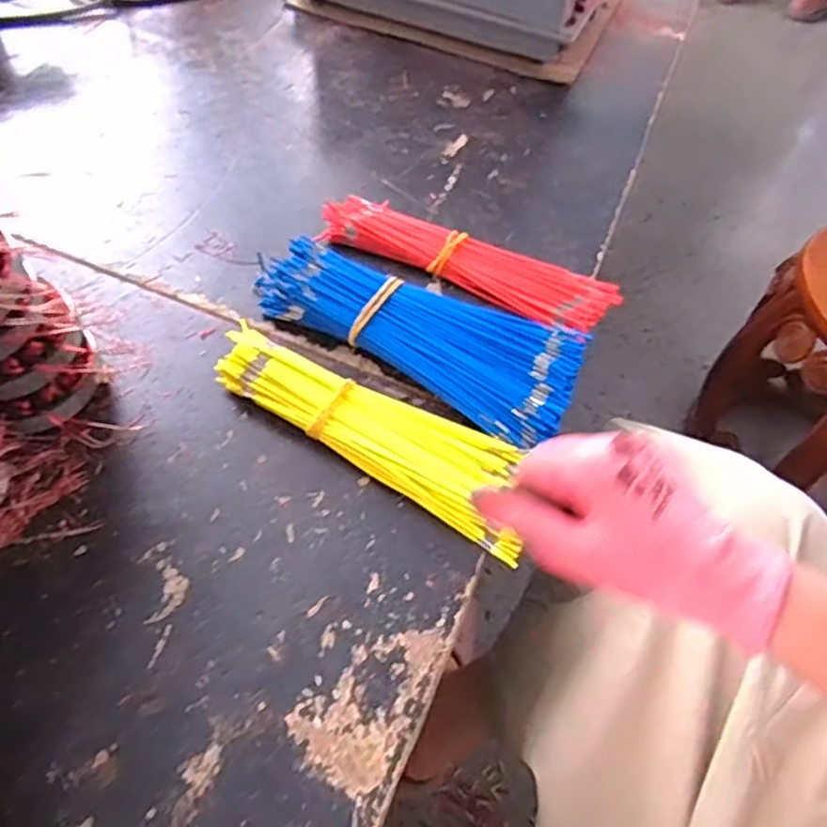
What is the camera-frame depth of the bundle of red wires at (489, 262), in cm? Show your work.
Edge pixels: (322, 211), (604, 315)
Physical size across the line of sight ≈ 24.7 cm
Apparent size = √((604 - 322)² + (315 - 211)²) = 301 px
Focal length ≈ 690 px
Distance from the camera = focal length · physical size / apparent size = 690 · 24.7 / 301 = 56.6 cm
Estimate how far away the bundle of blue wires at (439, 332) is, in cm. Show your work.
Edge pixels: (255, 286), (571, 397)
Physical size across the line of sight ≈ 25.0 cm
Apparent size = √((571 - 255)² + (397 - 286)²) = 335 px
Distance from the camera = focal length · physical size / apparent size = 690 · 25.0 / 335 = 51.5 cm
